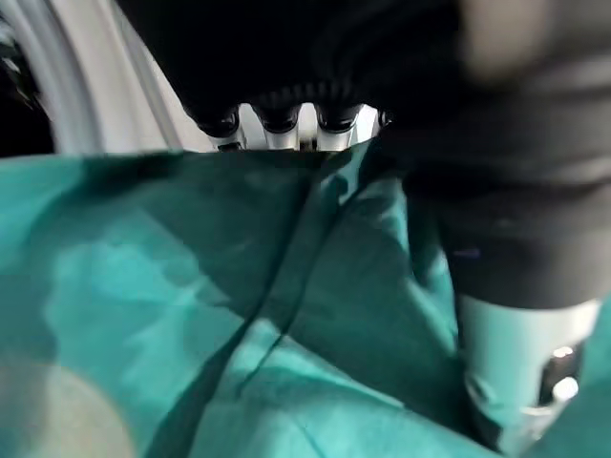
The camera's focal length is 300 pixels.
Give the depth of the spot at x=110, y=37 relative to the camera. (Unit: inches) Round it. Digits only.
9
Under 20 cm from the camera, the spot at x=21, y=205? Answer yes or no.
yes
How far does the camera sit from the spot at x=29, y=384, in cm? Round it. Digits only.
9
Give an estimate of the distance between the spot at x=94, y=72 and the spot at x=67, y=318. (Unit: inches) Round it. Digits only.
9
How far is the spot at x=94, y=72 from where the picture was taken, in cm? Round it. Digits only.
23
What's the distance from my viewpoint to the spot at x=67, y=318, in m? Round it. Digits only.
0.10
